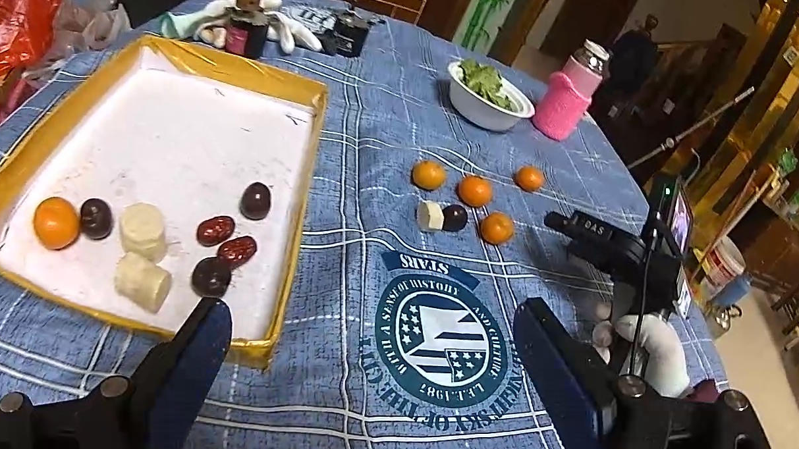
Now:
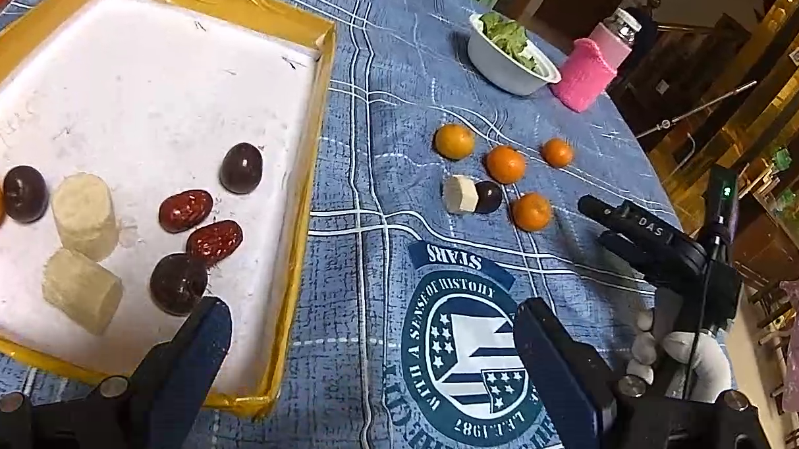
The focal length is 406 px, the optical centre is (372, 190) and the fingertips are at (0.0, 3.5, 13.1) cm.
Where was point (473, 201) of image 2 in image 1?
[439, 221]
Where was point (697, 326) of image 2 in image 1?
[641, 308]
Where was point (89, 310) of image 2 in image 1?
[148, 294]
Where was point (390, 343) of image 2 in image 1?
[365, 322]
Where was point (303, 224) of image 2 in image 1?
[297, 235]
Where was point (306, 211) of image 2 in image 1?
[299, 230]
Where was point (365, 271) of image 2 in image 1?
[346, 270]
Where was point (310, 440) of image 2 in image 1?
[302, 384]
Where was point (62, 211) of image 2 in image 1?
[128, 228]
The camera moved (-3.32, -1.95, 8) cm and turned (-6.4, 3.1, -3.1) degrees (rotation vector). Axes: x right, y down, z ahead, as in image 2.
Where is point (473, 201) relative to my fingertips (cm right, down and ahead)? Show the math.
Match in image 1: (439, 221)
Lens distortion: small
With the camera's turn undone = (439, 221) rotated by (6.4, -3.1, 3.1) degrees = (416, 178)
Parallax in x = 416 - 473 = -57 px
Pixels from centre = 416 - 372 = 44 px
Depth = (focal length · move right - pixels from centre · move ahead) / parallax = (406 · (-3.32) - 44 · 8) / (-57) = (-1347.92 - 352) / (-57) = -1699.92 / (-57) = 29.8 cm
Right of the camera = (x - centre x) · depth / focal length = (473 - 372) · 29.8 / 406 = 7.4 cm
Down from the camera = (y - centre y) · depth / focal length = (201 - 190) · 29.8 / 406 = 0.8 cm
Offset = (right, down, depth) - fingertips = (7.4, 0.8, 29.8) - (0.0, 3.5, 13.1) = (7.4, -2.7, 16.7) cm
Between the fingers? no
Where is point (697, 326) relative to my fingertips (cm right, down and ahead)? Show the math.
Match in image 1: (641, 308)
Lens distortion: too large to triangulate
Depth by eye ≈ 20.6 cm
Right of the camera ≈ 23.0 cm
Down from the camera ≈ 9.6 cm
Offset = (right, down, depth) - fingertips = (23.0, 9.6, 20.6) - (0.0, 3.5, 13.1) = (23.0, 6.1, 7.5) cm
Between the fingers? no
